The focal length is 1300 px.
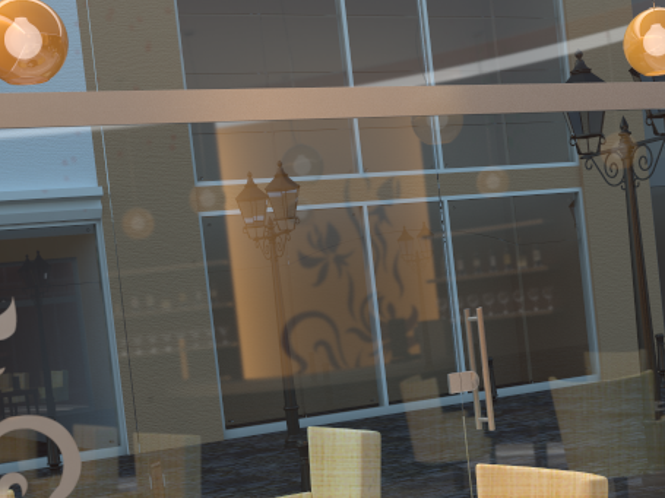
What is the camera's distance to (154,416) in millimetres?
5557

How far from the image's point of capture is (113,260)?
5547mm

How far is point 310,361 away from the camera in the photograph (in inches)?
233

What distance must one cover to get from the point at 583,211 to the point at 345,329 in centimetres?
152

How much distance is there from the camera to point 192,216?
573 centimetres

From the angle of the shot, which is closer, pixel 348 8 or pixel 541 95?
pixel 348 8

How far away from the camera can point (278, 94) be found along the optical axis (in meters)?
5.96

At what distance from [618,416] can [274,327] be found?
6.61 feet

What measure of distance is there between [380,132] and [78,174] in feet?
4.86

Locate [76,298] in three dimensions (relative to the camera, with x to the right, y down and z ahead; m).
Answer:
(-1.07, 0.21, 5.46)

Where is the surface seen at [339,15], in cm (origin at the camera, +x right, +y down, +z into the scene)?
(4, -108, 615)

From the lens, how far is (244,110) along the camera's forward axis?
588 cm

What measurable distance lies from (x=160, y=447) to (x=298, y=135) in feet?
5.12

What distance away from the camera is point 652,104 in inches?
274

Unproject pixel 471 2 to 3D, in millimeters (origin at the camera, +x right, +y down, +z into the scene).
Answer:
(686, -1210, 6494)

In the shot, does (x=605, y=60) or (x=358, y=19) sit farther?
(x=605, y=60)

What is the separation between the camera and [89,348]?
5.46 m

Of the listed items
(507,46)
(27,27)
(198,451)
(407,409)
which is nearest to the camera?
(27,27)

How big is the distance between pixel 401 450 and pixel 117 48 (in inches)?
87.8

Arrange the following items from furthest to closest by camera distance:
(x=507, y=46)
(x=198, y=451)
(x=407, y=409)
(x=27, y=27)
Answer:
(x=507, y=46) → (x=407, y=409) → (x=198, y=451) → (x=27, y=27)

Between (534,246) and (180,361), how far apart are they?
1969mm

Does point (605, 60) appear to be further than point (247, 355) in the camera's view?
Yes

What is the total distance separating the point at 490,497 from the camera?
4.46 meters
